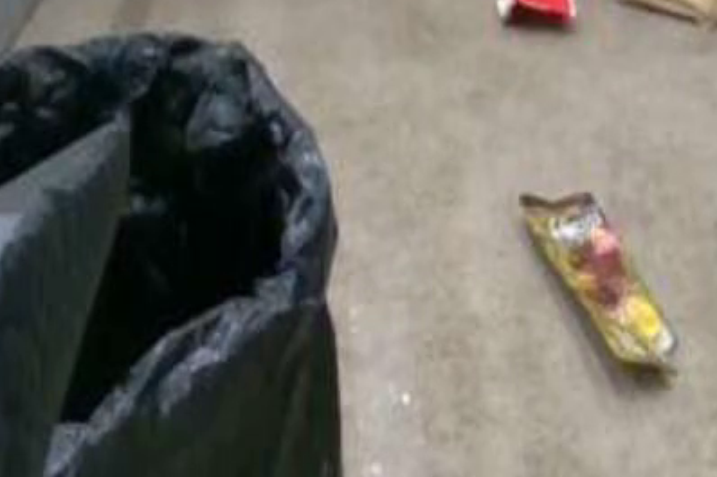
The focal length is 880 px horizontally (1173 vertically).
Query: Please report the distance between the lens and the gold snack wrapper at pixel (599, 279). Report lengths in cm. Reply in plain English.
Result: The estimated depth of the gold snack wrapper at pixel (599, 279) from the camera is 73.6 centimetres.
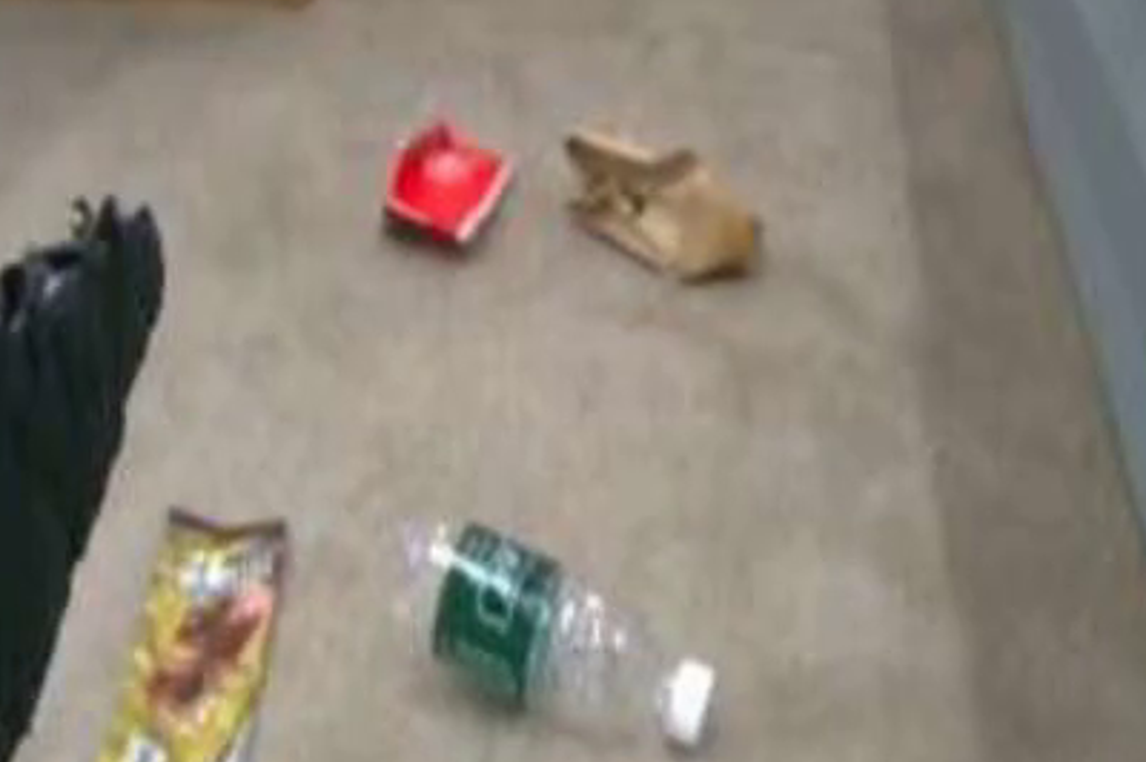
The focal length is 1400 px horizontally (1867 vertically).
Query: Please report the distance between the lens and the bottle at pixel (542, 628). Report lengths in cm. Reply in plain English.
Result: The estimated depth of the bottle at pixel (542, 628) from the camera is 73.7 centimetres.
